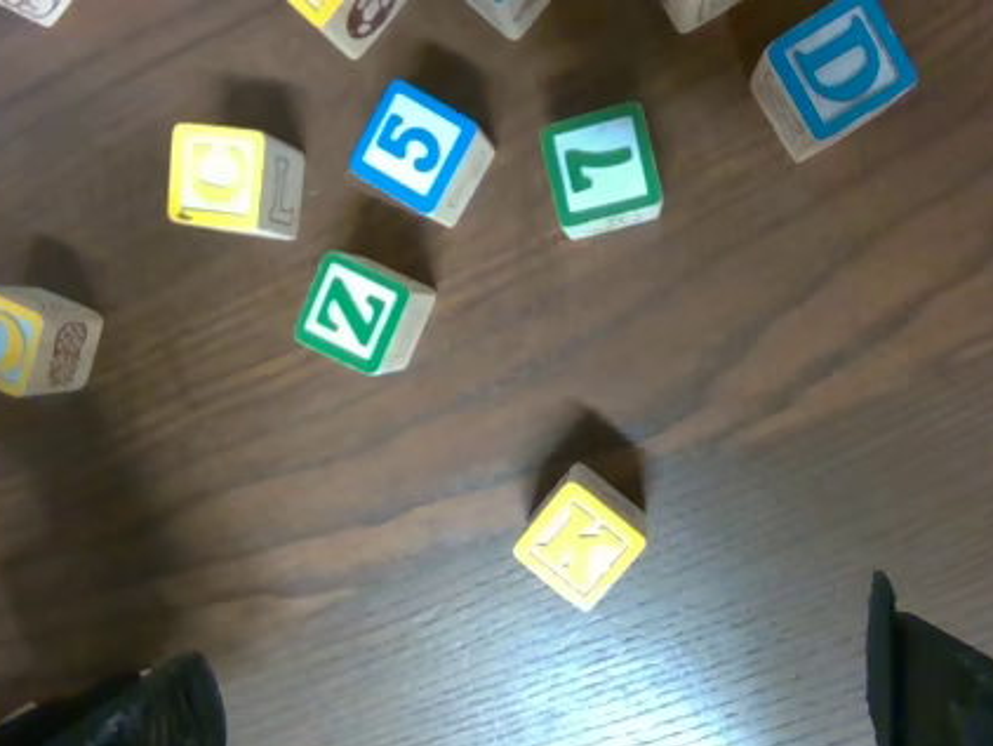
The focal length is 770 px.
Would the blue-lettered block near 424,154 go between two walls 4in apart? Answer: yes
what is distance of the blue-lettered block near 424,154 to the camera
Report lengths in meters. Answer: 0.224
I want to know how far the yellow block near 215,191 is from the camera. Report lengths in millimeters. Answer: 233
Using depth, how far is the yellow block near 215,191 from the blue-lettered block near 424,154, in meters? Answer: 0.067
